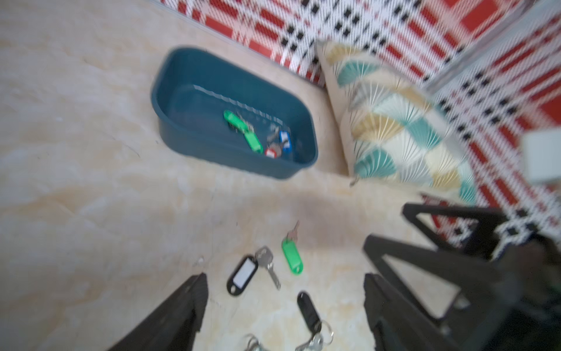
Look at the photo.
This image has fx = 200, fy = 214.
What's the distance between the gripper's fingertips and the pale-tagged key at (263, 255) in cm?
Around 18.7 cm, I'd say.
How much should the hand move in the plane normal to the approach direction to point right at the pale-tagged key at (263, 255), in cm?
Move the gripper 2.7 cm left and 12.9 cm down.
